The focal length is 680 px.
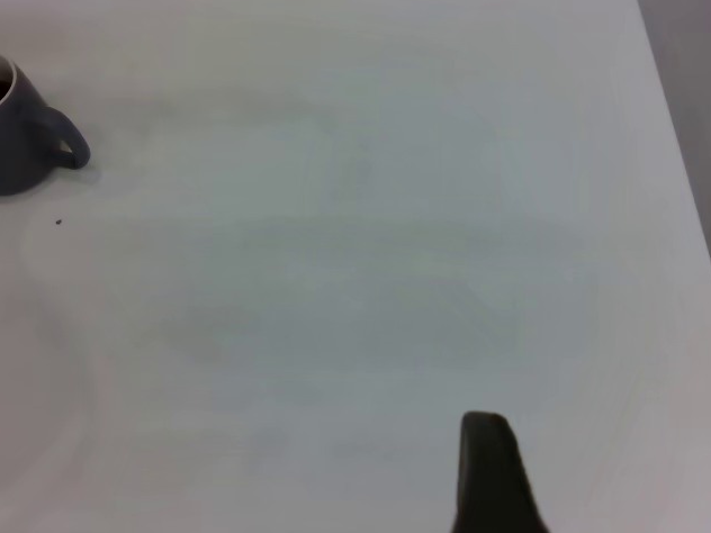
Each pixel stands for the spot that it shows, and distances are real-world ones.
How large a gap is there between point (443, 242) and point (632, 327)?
15.9 cm

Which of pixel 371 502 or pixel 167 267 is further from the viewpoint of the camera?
pixel 167 267

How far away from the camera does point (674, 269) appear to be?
0.557 meters

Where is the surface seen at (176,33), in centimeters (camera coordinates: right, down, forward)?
(-17.4, -22.6, 66.8)

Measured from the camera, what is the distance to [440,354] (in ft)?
1.682

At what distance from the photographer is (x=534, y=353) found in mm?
516

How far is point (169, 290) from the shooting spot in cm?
53.0

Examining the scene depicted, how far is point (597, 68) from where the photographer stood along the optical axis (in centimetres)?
66.6

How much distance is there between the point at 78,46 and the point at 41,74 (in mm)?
46

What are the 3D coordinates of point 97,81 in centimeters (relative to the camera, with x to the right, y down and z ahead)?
(-23.7, -17.0, 63.3)

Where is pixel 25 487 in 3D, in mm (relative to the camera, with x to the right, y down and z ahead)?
(-218, 146, 453)

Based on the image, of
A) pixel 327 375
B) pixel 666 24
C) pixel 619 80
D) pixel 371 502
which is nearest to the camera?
pixel 371 502

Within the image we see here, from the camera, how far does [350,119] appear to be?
0.623 meters

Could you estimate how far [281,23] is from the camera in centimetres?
68.1

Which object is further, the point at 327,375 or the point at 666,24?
the point at 666,24

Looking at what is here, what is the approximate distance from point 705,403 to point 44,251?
514mm

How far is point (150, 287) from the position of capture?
1.743ft

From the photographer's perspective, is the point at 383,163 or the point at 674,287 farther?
the point at 383,163

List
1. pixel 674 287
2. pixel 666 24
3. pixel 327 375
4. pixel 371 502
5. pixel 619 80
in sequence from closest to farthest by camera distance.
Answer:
pixel 371 502 < pixel 327 375 < pixel 674 287 < pixel 619 80 < pixel 666 24

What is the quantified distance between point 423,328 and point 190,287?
183 millimetres

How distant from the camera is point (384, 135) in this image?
2.021 ft

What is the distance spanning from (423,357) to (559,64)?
1.110 feet

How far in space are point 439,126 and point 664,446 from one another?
1.055 ft
